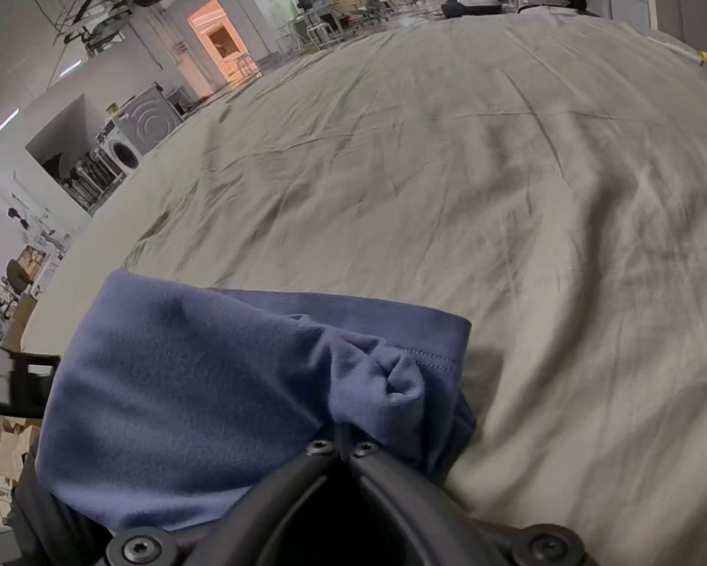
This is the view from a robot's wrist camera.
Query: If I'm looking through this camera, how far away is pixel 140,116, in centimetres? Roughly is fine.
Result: about 185 cm
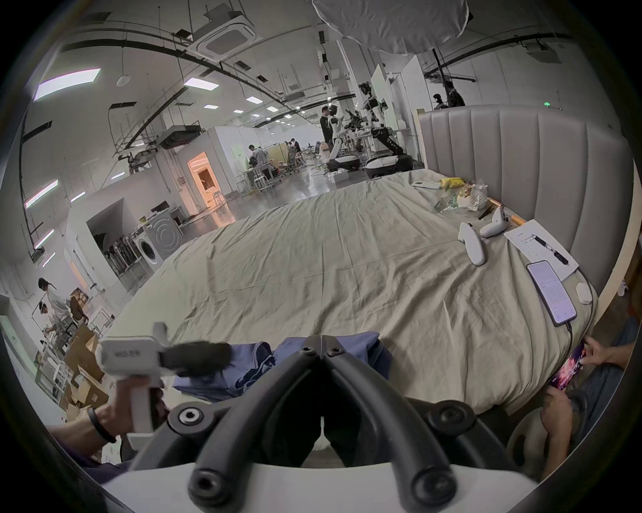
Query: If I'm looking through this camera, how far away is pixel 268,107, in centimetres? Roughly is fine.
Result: about 572 cm
